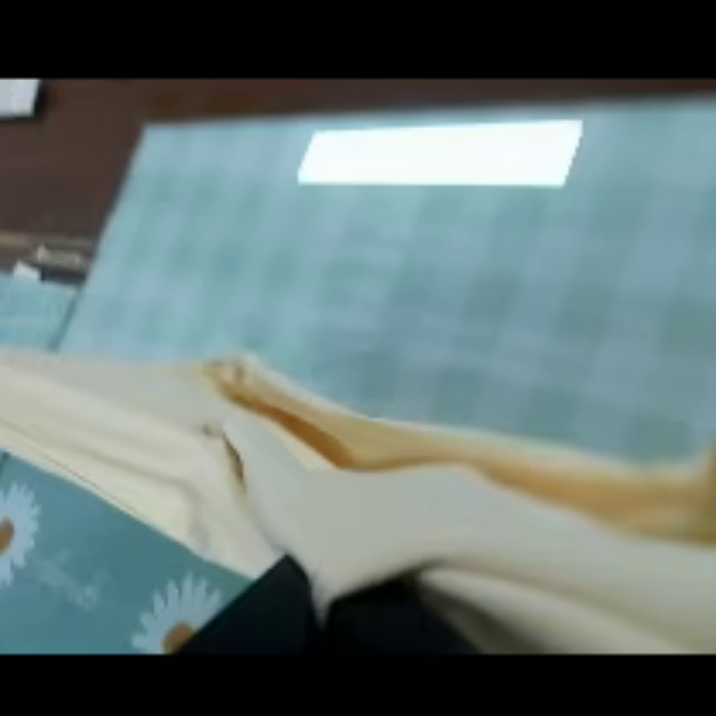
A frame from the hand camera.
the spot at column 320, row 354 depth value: 678 millimetres
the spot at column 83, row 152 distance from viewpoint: 1002 millimetres
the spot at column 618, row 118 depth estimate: 586 millimetres
